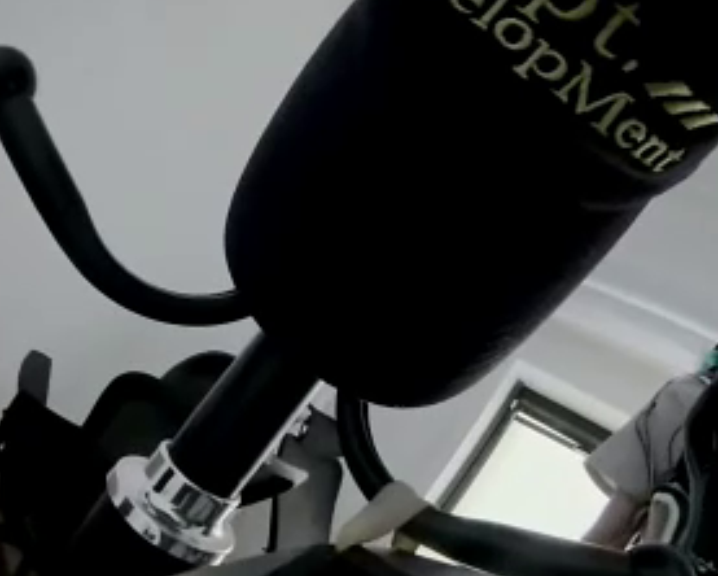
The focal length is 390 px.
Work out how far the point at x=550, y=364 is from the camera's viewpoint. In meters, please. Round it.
1.80 meters

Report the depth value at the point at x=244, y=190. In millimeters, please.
121 millimeters

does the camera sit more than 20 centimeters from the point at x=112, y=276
Nope

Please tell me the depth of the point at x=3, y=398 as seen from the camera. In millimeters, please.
1077 millimeters

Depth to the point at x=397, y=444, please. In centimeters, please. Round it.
172 centimeters

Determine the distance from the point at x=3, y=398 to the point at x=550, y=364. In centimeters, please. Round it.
236 centimeters

